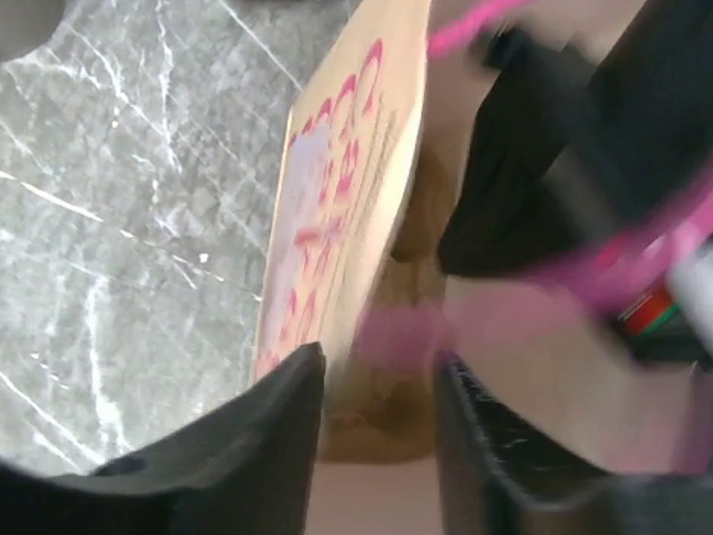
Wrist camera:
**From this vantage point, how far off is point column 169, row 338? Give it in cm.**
42.1 cm.

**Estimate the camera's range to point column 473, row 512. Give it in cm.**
6.8 cm.

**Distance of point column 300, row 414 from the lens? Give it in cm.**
11.7 cm.

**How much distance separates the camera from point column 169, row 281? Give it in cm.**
43.0 cm.

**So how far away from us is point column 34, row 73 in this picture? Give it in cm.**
46.0 cm.

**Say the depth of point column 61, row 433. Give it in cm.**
40.3 cm.

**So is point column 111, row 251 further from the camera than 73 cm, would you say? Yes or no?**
No.

